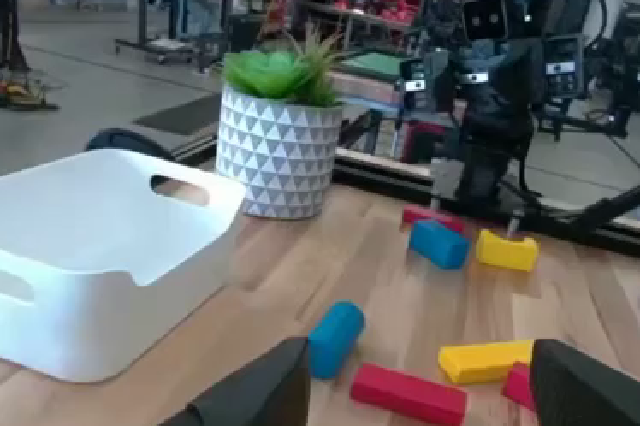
Operator: If the robot was trying to centre the red bar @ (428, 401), did its aim overshoot to the left?
Robot: yes
Operator: Cropping away the half of the image with the red bar, which half would be kept, left or right?
Robot: left
Operator: If I nudge the yellow bar block @ (473, 361) horizontally to increase its separation from the gripper, does it move left or right?
Robot: right
